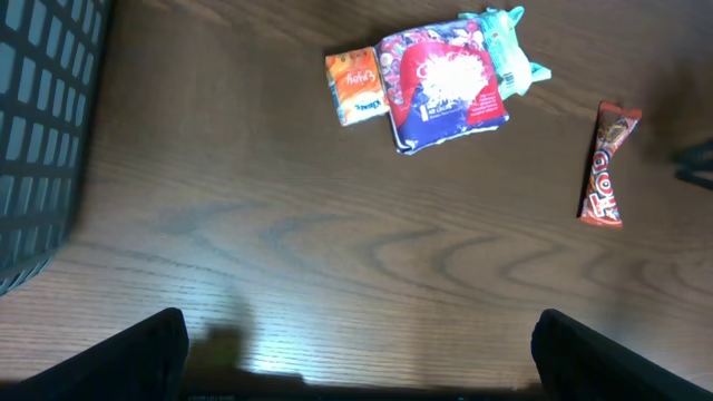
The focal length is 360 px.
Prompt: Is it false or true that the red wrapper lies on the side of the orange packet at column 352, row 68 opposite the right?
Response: false

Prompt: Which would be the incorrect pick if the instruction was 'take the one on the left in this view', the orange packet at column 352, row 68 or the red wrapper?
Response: the red wrapper

